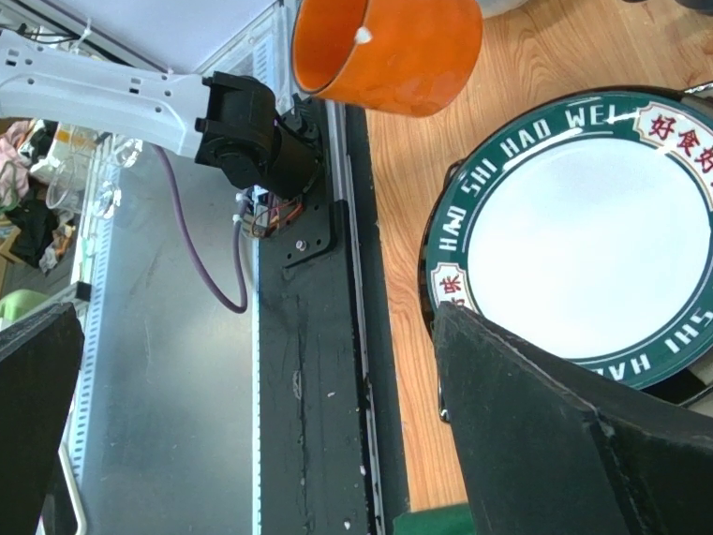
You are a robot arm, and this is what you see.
Could you check if the surface at (654, 20) is closer to the camera than 0.7 m?
[A] No
[B] Yes
B

Could you check if the surface at (489, 194) is closer to the camera than 0.2 m?
[A] Yes
[B] No
B

Could you check if the surface at (445, 26) is closer to the camera than 0.1 m?
[A] No
[B] Yes
A

Could you check if the surface at (570, 99) is closer to the camera than 0.7 m?
[A] No
[B] Yes
B

Could you check if the surface at (453, 63) is closer to the camera than 0.2 m?
[A] No
[B] Yes
A

Could you check if the surface at (69, 24) is closer to the camera than 0.4 m?
[A] Yes
[B] No
B

